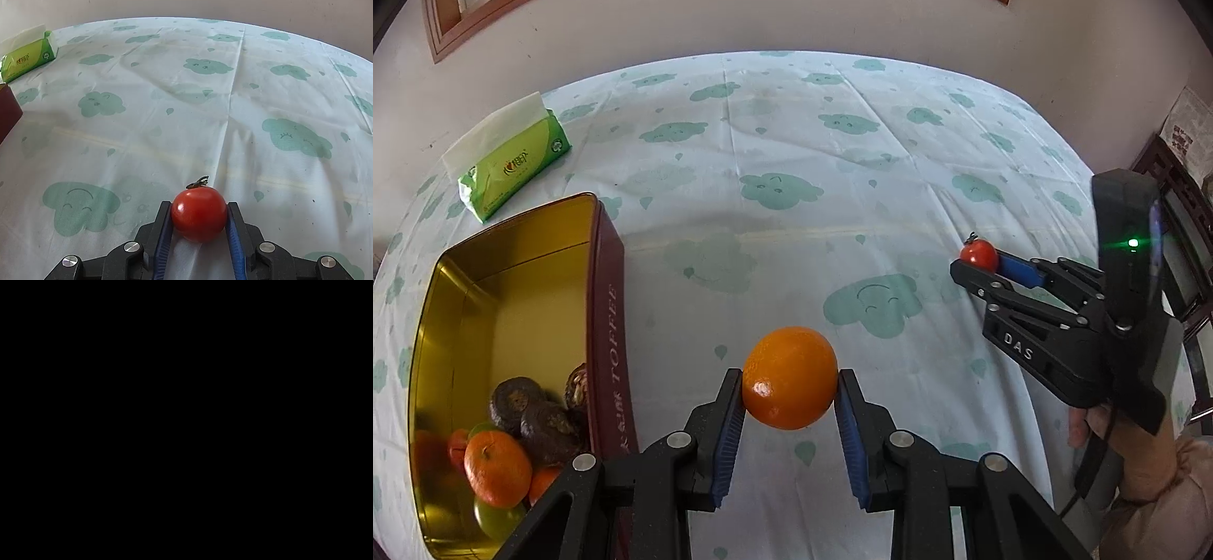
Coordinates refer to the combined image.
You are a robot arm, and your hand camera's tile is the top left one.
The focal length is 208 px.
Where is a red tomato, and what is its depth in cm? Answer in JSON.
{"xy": [198, 214], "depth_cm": 10.2}
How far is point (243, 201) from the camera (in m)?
0.134
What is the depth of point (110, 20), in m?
0.465
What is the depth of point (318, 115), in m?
0.196
